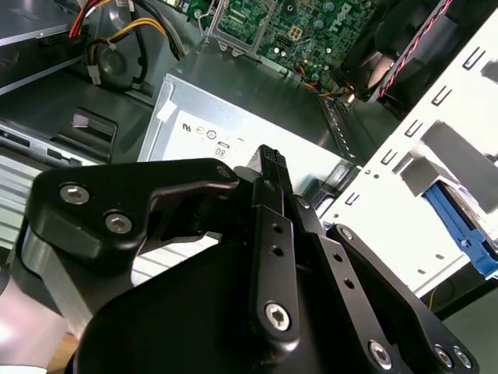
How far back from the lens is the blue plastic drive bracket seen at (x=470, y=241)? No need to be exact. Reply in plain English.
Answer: From where the picture was taken, the blue plastic drive bracket seen at (x=470, y=241) is about 29 cm away.
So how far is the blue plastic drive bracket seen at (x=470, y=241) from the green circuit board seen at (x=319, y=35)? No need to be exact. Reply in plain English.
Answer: Taking depth into account, the blue plastic drive bracket seen at (x=470, y=241) and the green circuit board seen at (x=319, y=35) are 24 cm apart.
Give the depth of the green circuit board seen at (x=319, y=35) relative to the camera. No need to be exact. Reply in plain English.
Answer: The photo places the green circuit board seen at (x=319, y=35) at a depth of 29 cm.
